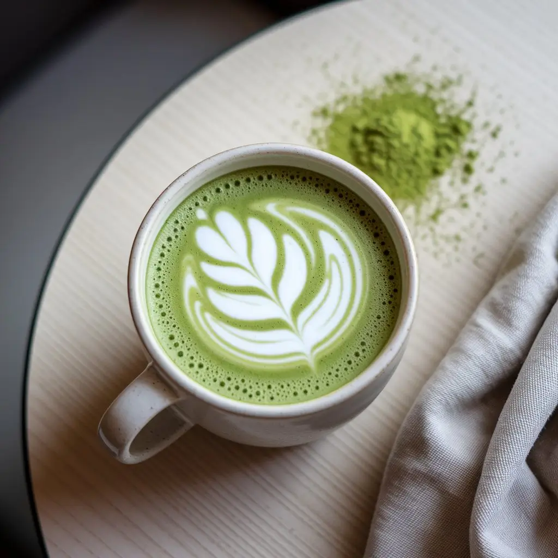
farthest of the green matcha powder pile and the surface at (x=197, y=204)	The green matcha powder pile
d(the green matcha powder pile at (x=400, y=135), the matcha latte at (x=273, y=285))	94 mm
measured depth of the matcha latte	315 mm
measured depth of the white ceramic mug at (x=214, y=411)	286 mm
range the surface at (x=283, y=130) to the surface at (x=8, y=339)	184 mm
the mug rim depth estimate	282 mm
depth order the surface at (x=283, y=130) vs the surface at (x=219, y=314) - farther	The surface at (x=283, y=130)
